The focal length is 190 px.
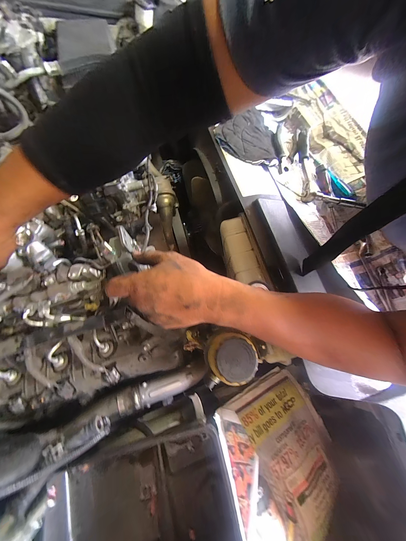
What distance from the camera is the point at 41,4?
606mm

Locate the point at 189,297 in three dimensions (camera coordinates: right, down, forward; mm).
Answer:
(-16, 32, 227)

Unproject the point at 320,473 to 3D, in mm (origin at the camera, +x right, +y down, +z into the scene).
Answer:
(254, 439, 410)

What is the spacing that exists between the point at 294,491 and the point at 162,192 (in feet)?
2.361

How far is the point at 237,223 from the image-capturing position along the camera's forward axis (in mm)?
395

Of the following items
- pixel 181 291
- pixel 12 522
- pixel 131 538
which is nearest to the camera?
pixel 181 291

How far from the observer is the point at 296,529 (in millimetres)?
319

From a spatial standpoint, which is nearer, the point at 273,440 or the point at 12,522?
the point at 12,522

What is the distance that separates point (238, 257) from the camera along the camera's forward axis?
14.57 inches

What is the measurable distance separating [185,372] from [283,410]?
0.831 feet

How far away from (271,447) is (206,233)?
55.8 cm

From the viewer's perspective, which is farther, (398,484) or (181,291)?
(398,484)

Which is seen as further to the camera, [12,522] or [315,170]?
[315,170]

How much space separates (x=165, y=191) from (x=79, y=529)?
2.403 feet

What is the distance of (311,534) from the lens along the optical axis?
325mm

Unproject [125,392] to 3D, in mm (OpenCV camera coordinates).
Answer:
(-171, 269, 417)

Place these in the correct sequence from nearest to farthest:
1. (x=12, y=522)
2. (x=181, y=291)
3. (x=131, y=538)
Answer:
(x=181, y=291) → (x=12, y=522) → (x=131, y=538)

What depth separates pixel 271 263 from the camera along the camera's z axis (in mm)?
352

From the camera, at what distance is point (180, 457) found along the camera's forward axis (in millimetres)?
409

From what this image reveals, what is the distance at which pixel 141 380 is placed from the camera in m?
0.473

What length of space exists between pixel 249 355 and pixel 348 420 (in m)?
0.304

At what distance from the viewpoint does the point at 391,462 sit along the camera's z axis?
31.3 centimetres

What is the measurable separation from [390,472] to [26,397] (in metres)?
0.681
